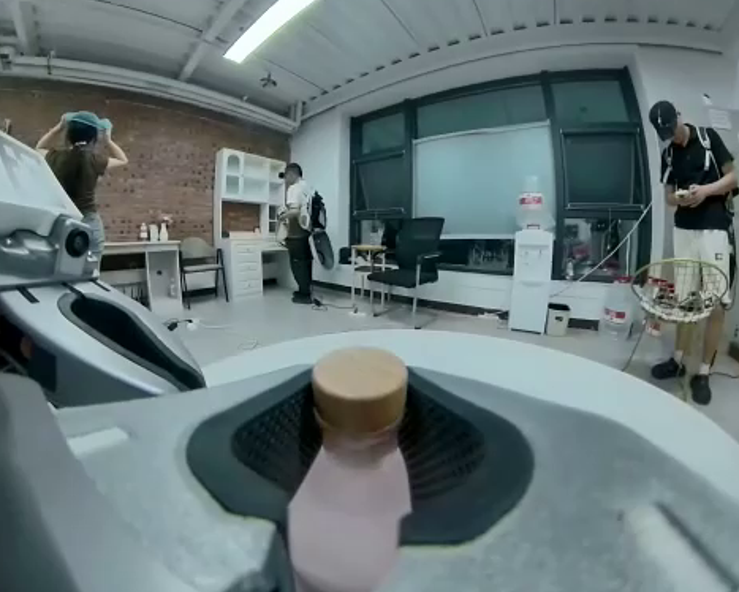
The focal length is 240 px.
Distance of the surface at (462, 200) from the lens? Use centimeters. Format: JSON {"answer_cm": 241.5}
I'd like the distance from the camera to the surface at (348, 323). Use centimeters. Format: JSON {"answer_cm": 209.8}
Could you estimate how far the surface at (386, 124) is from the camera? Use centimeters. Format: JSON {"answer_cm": 267.2}
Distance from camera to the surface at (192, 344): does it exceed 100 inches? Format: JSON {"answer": false}
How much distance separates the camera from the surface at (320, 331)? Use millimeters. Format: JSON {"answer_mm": 1928}
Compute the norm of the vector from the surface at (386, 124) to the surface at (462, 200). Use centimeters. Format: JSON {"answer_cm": 150.8}
